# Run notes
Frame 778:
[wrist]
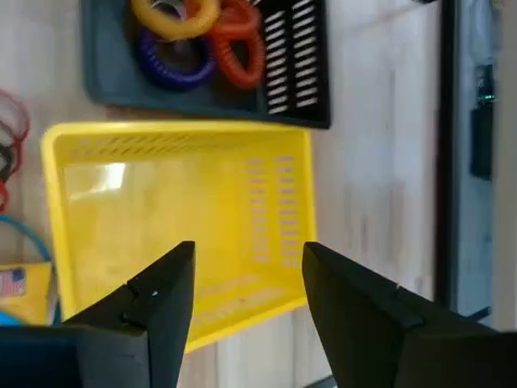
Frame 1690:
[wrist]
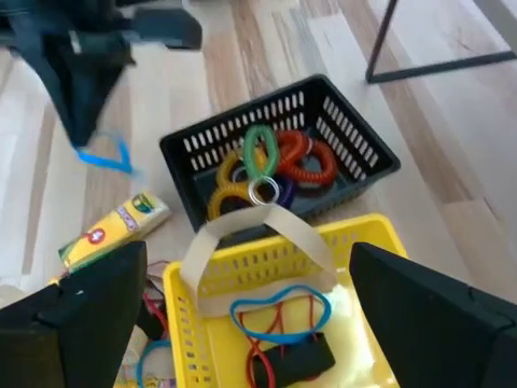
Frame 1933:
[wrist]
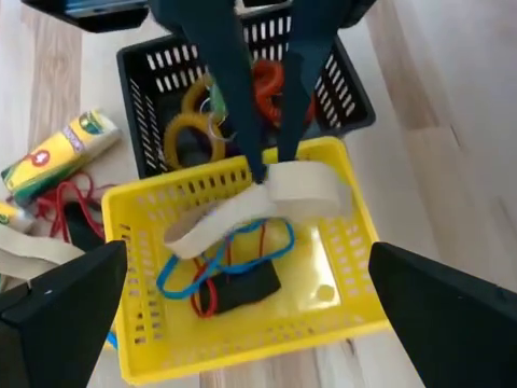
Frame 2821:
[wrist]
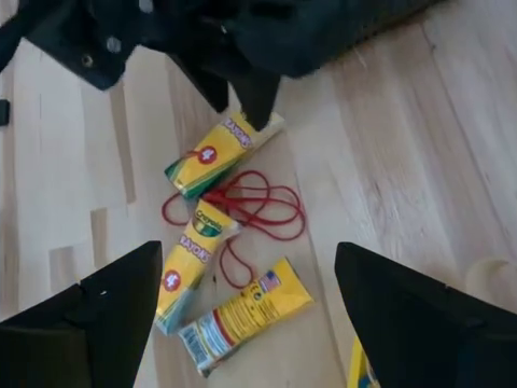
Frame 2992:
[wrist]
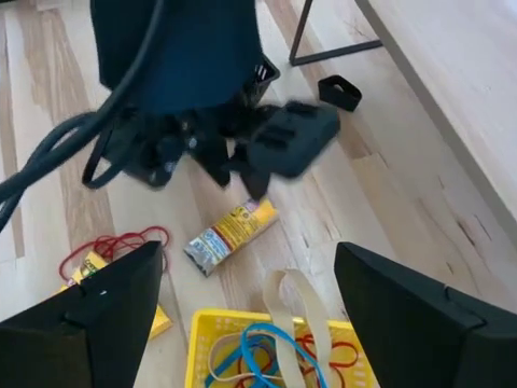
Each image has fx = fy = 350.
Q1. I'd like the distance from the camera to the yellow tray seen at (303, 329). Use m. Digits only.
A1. 0.275

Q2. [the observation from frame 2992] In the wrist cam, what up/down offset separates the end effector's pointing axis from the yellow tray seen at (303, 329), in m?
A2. down by 0.140

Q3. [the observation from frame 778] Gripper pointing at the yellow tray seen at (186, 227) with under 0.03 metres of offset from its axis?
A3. no

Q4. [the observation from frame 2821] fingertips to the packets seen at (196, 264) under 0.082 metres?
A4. no

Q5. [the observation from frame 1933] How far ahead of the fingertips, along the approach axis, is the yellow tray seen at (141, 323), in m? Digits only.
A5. 0.075

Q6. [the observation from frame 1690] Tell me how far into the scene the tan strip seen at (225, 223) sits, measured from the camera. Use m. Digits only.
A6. 0.249

